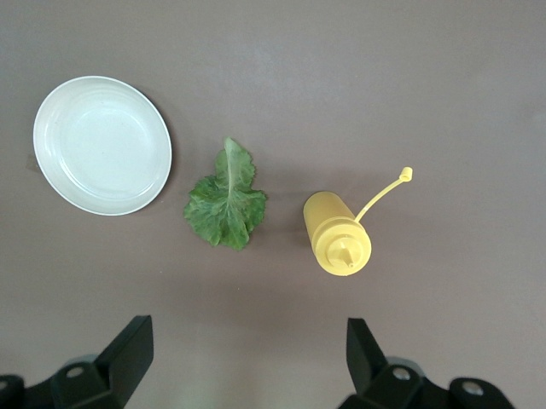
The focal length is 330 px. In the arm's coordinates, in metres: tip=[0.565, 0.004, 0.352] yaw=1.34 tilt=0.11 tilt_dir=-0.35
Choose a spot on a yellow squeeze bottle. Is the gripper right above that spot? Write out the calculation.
Yellow squeeze bottle: pixel (339, 240)
Going straight down, the gripper lands at: (268, 192)
Gap right in the image ~ 0.079 m
Gap up in the image ~ -0.021 m
Image right, in the arm's axes = (cos(yaw), sin(yaw)) = (cos(1.34), sin(1.34)) = (0.229, 0.973)
Image up, in the arm's axes = (-sin(yaw), cos(yaw)) = (-0.973, 0.229)
Move = gap right * image right + gap up * image up = 0.079 * (0.229, 0.973) + (-0.021) * (-0.973, 0.229) = (0.039, 0.072) m
Target = tip + move = (0.565, 0.004) + (0.039, 0.072) = (0.604, 0.076) m
Length of the move = sqrt(0.039**2 + 0.072**2) = 0.082 m
Lined up (within 0.02 m)? 0.082 >= 0.02, so no
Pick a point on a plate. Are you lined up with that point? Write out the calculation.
Plate: pixel (103, 151)
Going straight down, the gripper lands at: (268, 192)
Gap right in the image ~ -0.245 m
Gap up in the image ~ 0.068 m
Image right, in the arm's axes = (cos(yaw), sin(yaw)) = (cos(1.34), sin(1.34)) = (0.229, 0.973)
Image up, in the arm's axes = (-sin(yaw), cos(yaw)) = (-0.973, 0.229)
Move = gap right * image right + gap up * image up = -0.245 * (0.229, 0.973) + 0.068 * (-0.973, 0.229) = (-0.122, -0.223) m
Target = tip + move = (0.565, 0.004) + (-0.122, -0.223) = (0.443, -0.219) m
Length of the move = sqrt((-0.122)**2 + (-0.223)**2) = 0.254 m
Lined up (within 0.02 m)? 0.254 >= 0.02, so no
